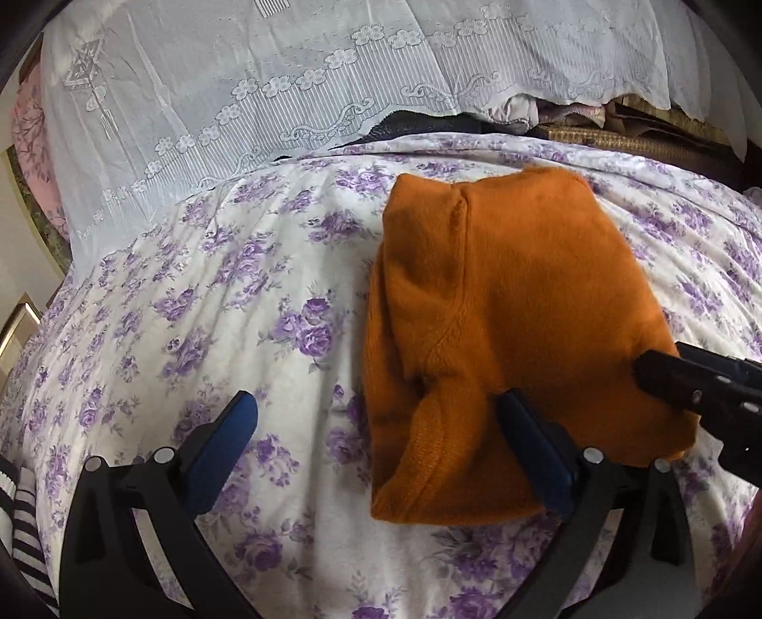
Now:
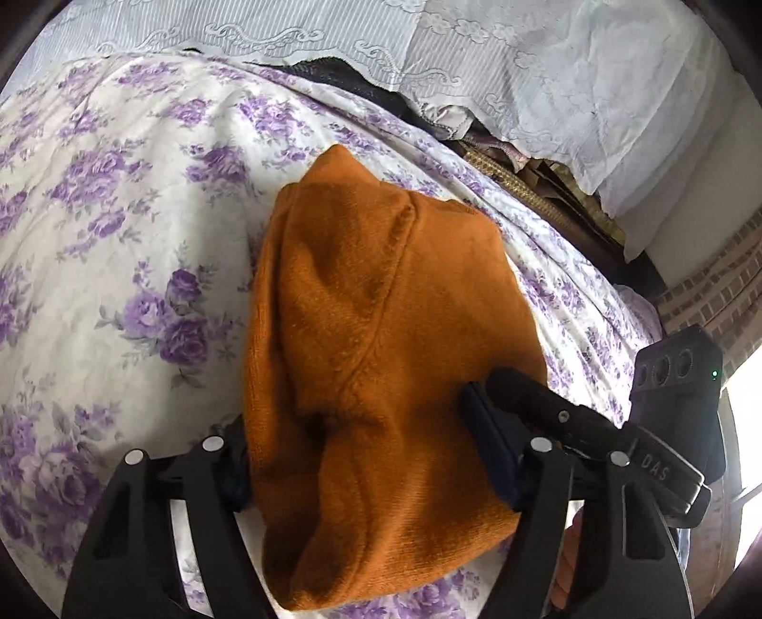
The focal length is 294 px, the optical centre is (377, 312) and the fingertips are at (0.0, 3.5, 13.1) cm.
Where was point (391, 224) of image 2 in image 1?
[449, 219]
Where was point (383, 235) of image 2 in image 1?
[444, 231]
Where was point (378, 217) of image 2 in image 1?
[437, 218]
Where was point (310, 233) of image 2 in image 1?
[396, 250]
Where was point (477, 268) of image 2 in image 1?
[553, 222]
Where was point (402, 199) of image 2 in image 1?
[454, 196]
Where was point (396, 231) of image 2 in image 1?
[454, 223]
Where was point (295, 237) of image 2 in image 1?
[388, 256]
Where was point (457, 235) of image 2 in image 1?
[521, 202]
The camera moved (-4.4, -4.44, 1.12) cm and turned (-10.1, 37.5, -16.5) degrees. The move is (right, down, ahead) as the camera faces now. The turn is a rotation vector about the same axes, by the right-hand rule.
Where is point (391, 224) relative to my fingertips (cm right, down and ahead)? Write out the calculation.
Match in image 1: (449, 219)
Lens distortion: too large to triangulate
Depth ≈ 11.8 cm
Right of the camera ≈ 0.6 cm
Down from the camera ≈ -3.7 cm
Offset = (right, down, depth) − fingertips = (0.6, -3.7, 11.8) − (0.0, 3.5, 13.1) = (0.6, -7.2, -1.3) cm
If I closed now, would that point be between the fingertips? no
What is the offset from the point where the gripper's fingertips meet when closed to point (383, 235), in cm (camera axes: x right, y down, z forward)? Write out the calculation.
Match in image 1: (444, 231)
Lens distortion: small
Without the rotation = (444, 231) rotated by (10.1, -37.5, 16.5) degrees = (275, 161)
Shift in x = 275 − 383 = -108 px
Pixels from centre = 275 − 377 = -102 px
Depth = (focal length × move right − pixels from centre × move ahead) / shift = (294 × (-4.4) − (-102) × 1.12) / (-108) = (-1293.6 − (-114.24)) / (-108) = -1179.36 / (-108) = 10.9 cm
Right of the camera = (x − centre x) × depth / focal length = (383 − 377) × 10.9 / 294 = 0.2 cm
Down from the camera = (y − centre y) × depth / focal length = (235 − 312) × 10.9 / 294 = -2.9 cm
Offset = (right, down, depth) − fingertips = (0.2, -2.9, 10.9) − (0.0, 3.5, 13.1) = (0.2, -6.4, -2.2) cm
If I closed now, would that point be between the fingertips? no
